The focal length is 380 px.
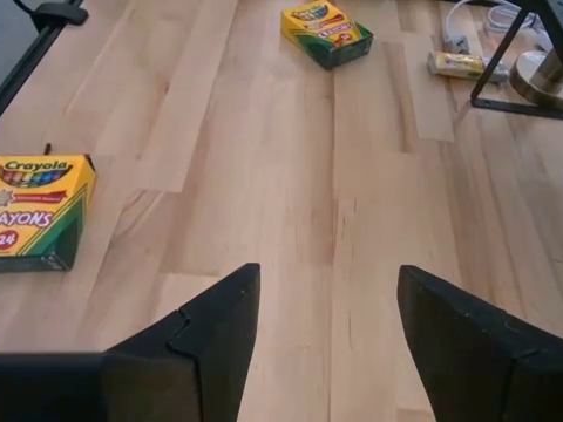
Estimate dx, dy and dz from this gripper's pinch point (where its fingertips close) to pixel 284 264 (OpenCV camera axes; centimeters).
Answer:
(-1.3, 2.5, 20.8)

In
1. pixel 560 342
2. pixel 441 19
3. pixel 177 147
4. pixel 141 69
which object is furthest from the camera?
pixel 441 19

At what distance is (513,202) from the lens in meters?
0.366

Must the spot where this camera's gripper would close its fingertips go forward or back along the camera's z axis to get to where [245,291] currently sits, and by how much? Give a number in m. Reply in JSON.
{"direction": "back", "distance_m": 0.023}

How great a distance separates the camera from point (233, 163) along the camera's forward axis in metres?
0.373

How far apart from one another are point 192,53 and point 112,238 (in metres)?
0.258

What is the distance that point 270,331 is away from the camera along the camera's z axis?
0.285 meters

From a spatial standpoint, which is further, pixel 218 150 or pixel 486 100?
pixel 486 100

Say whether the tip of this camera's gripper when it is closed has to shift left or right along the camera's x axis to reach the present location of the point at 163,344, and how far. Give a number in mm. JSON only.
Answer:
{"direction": "left", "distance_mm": 35}

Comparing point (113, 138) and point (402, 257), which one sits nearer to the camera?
point (402, 257)

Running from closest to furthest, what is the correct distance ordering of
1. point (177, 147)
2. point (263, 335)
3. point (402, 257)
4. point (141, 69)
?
point (263, 335), point (402, 257), point (177, 147), point (141, 69)

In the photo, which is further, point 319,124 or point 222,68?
point 222,68

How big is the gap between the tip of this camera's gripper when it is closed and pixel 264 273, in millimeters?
207

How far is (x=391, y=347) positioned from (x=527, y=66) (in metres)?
0.410

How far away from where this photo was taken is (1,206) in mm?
302

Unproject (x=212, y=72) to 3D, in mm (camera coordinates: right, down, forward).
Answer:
(-79, -162, 447)

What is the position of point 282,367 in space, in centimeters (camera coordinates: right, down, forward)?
(0.1, 11.2, 27.1)

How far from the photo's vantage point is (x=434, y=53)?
0.474 meters

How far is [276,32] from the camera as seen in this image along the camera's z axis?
498 millimetres

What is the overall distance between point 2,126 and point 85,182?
0.130m

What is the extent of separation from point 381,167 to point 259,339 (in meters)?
0.208

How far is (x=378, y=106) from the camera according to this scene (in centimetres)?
43.2

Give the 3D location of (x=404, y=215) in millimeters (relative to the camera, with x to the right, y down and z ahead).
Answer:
(115, 4, 351)

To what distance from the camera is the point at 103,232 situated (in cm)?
32.4

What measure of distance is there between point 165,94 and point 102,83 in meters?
0.071

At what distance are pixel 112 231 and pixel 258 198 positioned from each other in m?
0.127

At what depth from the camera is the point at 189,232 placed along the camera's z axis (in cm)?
32.8
